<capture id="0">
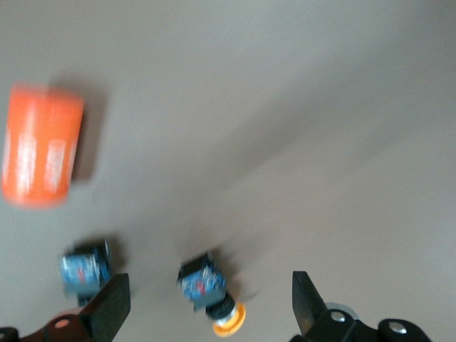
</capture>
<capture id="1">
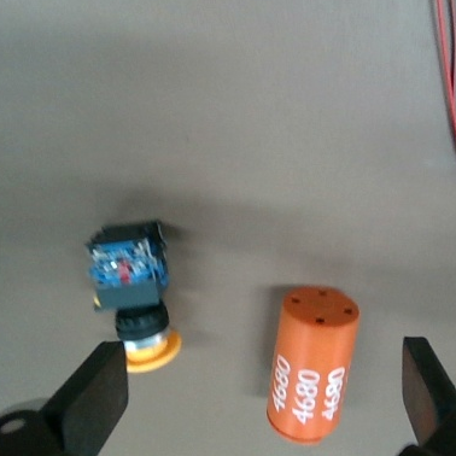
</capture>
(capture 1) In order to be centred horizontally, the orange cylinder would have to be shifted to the left.
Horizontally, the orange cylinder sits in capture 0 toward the left.
